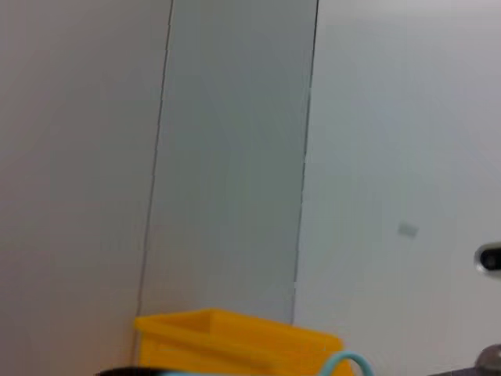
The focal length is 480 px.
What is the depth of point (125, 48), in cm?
54.2
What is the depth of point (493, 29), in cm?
79.6
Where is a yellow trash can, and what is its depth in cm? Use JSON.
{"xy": [206, 341], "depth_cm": 47.9}
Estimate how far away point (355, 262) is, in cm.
85.6
